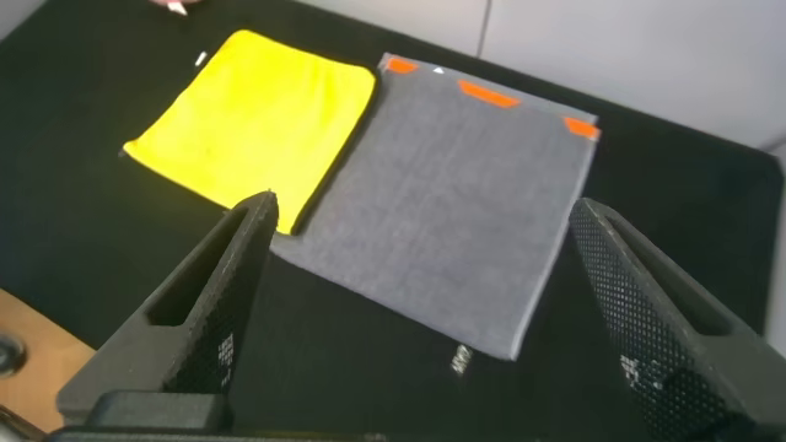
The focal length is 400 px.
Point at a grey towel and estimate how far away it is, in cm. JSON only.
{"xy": [435, 232], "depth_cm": 49.3}
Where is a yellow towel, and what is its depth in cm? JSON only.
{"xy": [249, 135], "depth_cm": 57.1}
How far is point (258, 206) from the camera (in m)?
0.112
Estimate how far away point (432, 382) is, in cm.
43.0
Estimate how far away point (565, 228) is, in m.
0.488
